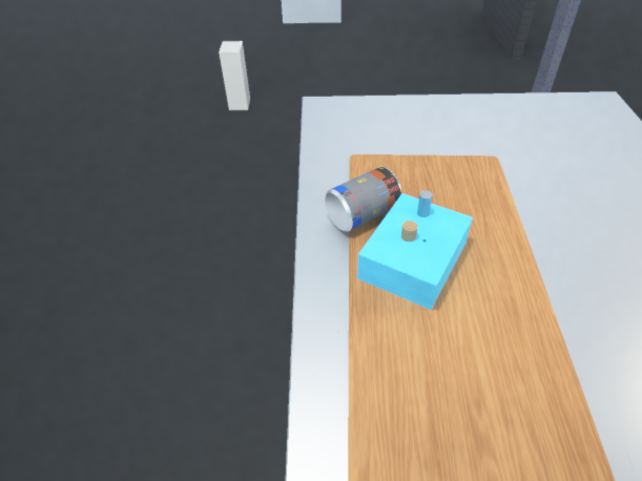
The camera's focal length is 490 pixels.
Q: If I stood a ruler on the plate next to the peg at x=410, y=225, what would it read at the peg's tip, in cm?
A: ~2 cm.
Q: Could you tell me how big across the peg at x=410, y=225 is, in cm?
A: ~2 cm.
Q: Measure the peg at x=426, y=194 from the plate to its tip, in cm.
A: ~4 cm.
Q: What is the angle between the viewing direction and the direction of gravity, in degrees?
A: ~44 degrees.
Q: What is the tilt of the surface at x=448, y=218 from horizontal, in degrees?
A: ~0 degrees.
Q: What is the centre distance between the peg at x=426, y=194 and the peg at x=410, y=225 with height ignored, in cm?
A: ~6 cm.
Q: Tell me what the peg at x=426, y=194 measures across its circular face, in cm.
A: ~2 cm.
